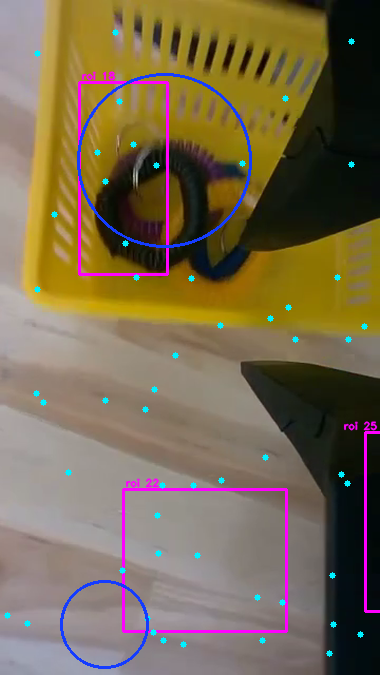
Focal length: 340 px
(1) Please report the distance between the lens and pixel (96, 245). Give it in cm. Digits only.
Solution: 14.8
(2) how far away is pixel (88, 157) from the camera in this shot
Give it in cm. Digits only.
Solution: 13.6
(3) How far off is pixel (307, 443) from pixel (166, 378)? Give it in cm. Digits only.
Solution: 10.4
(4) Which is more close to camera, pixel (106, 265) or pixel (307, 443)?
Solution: pixel (307, 443)
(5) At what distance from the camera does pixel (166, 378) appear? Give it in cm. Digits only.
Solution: 16.1
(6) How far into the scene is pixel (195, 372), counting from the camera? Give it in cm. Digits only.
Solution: 16.5
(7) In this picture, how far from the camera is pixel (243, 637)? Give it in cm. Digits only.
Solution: 16.1
